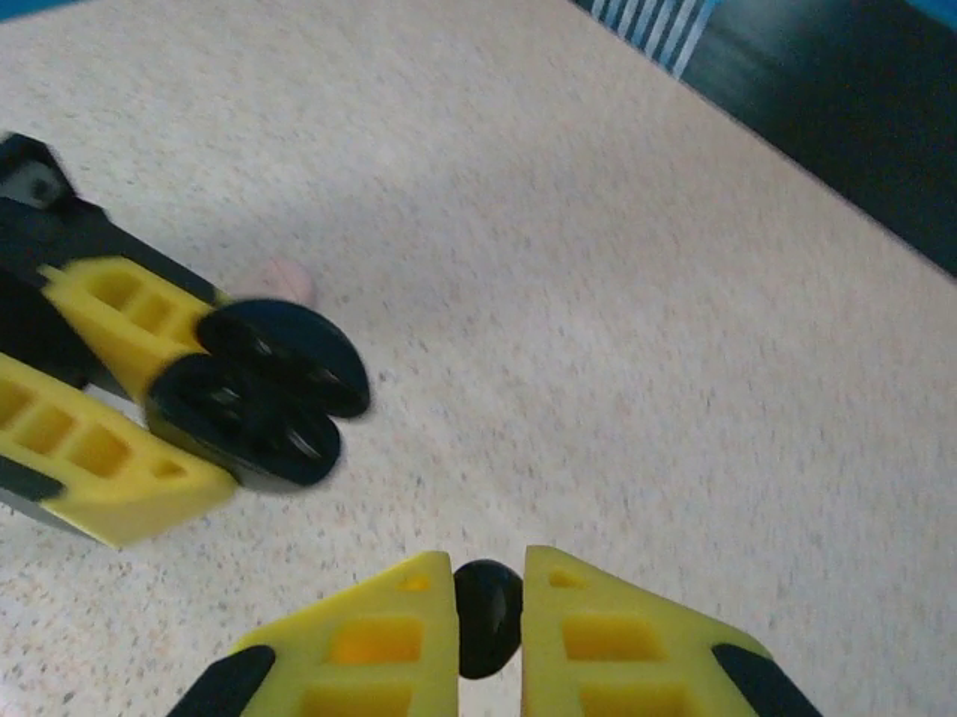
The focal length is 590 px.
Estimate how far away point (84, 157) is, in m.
0.425
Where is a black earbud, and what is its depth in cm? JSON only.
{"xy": [486, 616], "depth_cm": 7.8}
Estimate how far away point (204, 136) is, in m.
0.450
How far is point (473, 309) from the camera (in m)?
0.404
